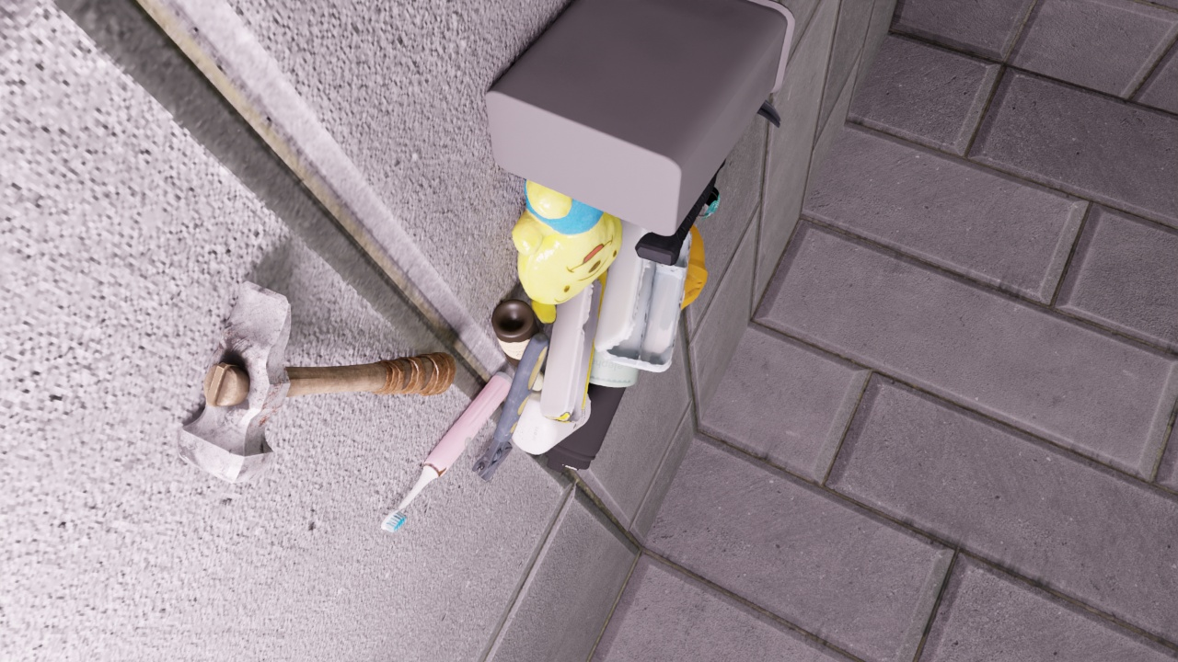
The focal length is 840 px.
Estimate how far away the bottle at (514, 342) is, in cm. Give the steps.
Edges: (506, 299), (540, 390)
Real span parallel to the image plane ≈ 11.2 cm
Span in pixels = √((540 − 506)² + (390 − 299)²) = 97 px
Depth = focal length × real span ÷ span in pixels = 840 × 11.2 ÷ 97 = 97.0 cm
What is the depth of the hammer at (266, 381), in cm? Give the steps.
Edges: (232, 308), (449, 387)
Real span parallel to the image plane ≈ 17.9 cm
Span in pixels = √((449 − 232)² + (387 − 308)²) = 231 px
Depth = focal length × real span ÷ span in pixels = 840 × 17.9 ÷ 231 = 65.1 cm
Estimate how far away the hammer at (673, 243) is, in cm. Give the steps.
Edges: (779, 114), (648, 260)
Real span parallel to the image plane ≈ 23.5 cm
Span in pixels = √((779 − 648)² + (260 − 114)²) = 196 px
Depth = focal length × real span ÷ span in pixels = 840 × 23.5 ÷ 196 = 100.7 cm
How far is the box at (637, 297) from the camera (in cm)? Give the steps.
Edges: (642, 229), (620, 364)
Real span parallel to the image plane ≈ 16.4 cm
Span in pixels = √((642 − 620)² + (364 − 229)²) = 137 px
Depth = focal length × real span ÷ span in pixels = 840 × 16.4 ÷ 137 = 100.6 cm
